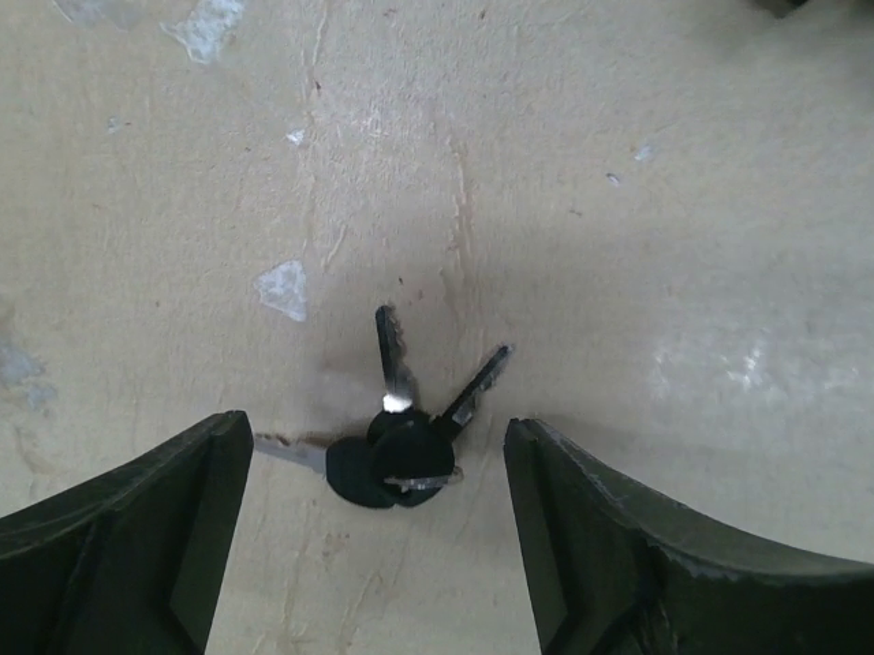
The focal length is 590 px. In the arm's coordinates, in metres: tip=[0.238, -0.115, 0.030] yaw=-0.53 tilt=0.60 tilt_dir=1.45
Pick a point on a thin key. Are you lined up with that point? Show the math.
Thin key: pixel (400, 399)
Going straight down, the gripper lands at: (396, 399)
Offset right in the picture ≈ 0.001 m
Offset up in the picture ≈ 0.001 m
Picture right, in the arm's axes = (cos(yaw), sin(yaw)) = (cos(-0.53), sin(-0.53)) = (0.863, -0.506)
Picture up, in the arm's axes = (-sin(yaw), cos(yaw)) = (0.506, 0.863)
Move = offset right · picture right + offset up · picture up = 0.001 · (0.863, -0.506) + 0.001 · (0.506, 0.863) = (0.001, 0.000) m
Target = tip + move = (0.238, -0.115) + (0.001, 0.000) = (0.239, -0.115) m
Distance to move = √(0.001² + 0.000²) = 0.001 m
Lined up (within 0.02 m)? 0.001 < 0.02, so yes
